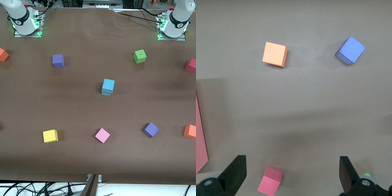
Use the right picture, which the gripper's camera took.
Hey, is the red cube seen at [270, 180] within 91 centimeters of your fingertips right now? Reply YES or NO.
YES

